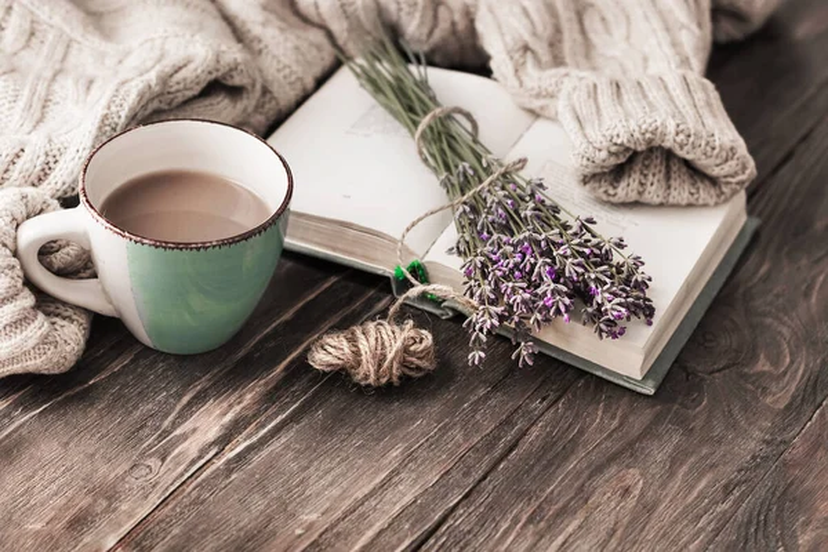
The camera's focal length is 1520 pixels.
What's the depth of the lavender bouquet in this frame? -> 77.8 cm
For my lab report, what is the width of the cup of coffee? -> 13.4 cm
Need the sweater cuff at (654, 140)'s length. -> 11.1 cm
